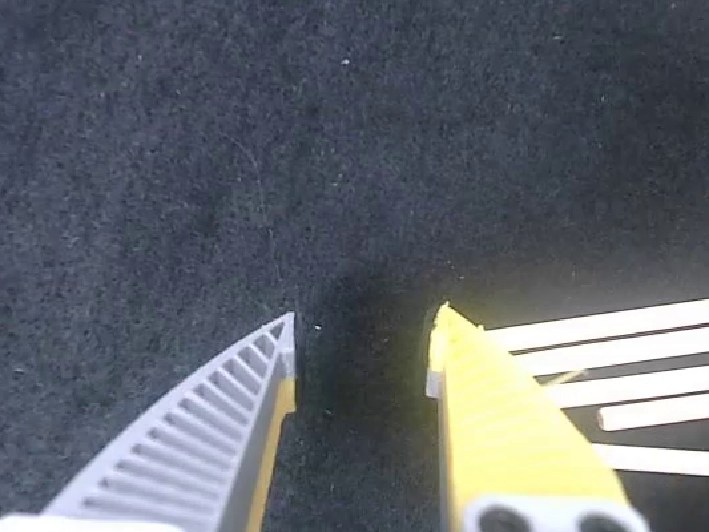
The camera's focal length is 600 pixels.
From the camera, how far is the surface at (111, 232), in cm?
13.9 cm
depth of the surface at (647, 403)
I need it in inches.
5.8 in
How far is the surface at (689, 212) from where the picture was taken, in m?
0.146 m
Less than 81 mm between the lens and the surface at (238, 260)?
No
